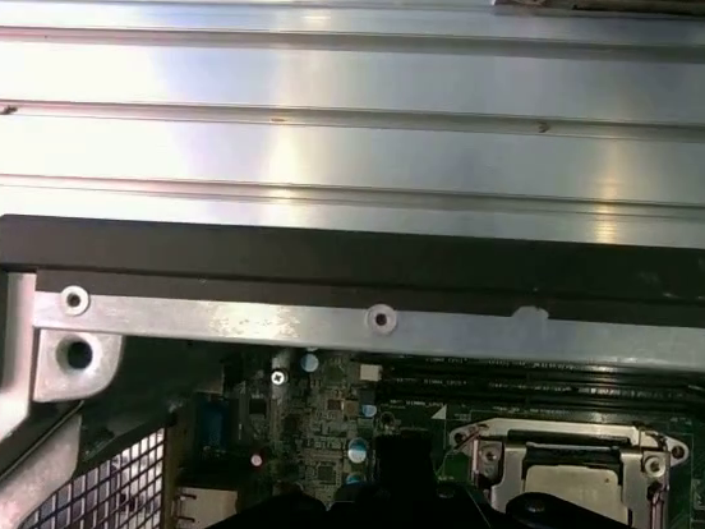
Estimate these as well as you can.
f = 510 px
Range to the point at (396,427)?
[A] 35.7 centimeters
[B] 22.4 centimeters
B
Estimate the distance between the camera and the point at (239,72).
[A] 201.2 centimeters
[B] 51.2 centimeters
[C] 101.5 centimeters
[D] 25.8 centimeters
D
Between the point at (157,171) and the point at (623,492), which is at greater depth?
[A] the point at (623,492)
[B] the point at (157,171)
B
